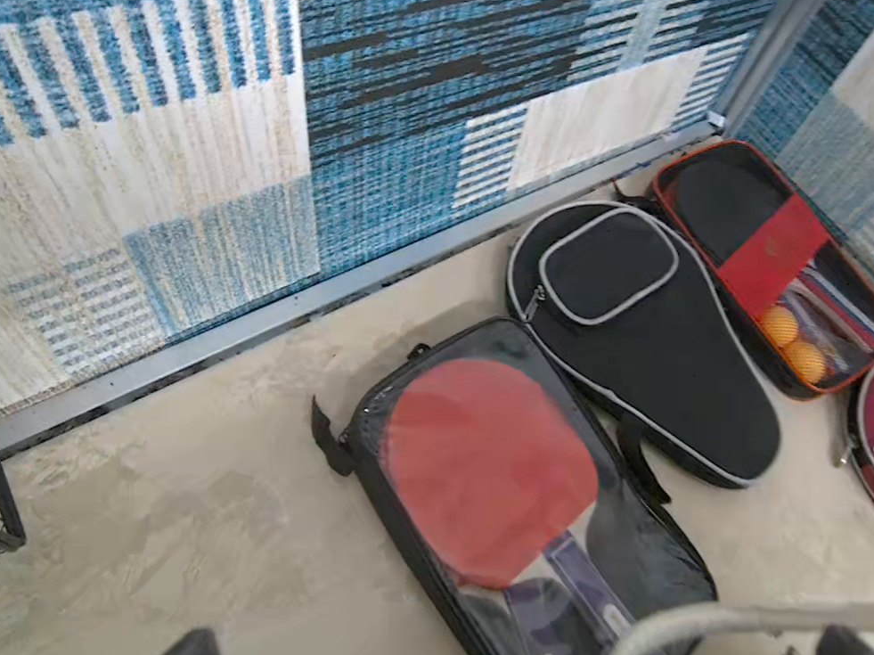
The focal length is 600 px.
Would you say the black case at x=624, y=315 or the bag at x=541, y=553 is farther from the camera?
The black case is further away.
